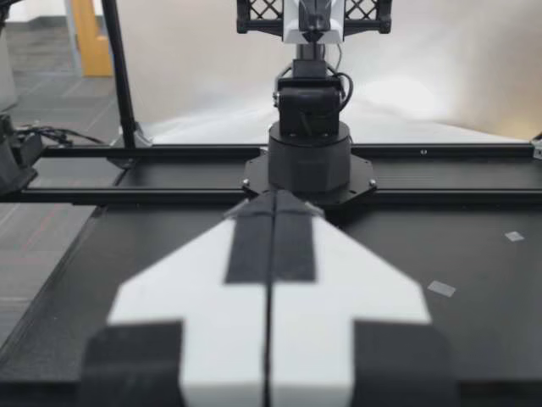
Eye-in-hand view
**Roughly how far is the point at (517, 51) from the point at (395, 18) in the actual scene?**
22.4 centimeters

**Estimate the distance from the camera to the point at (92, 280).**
66.8 centimeters

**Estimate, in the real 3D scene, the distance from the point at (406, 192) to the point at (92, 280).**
46.0 centimeters

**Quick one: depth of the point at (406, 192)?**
80.7 centimeters

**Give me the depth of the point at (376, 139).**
102.7 centimeters

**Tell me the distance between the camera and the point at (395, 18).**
96.4 centimeters

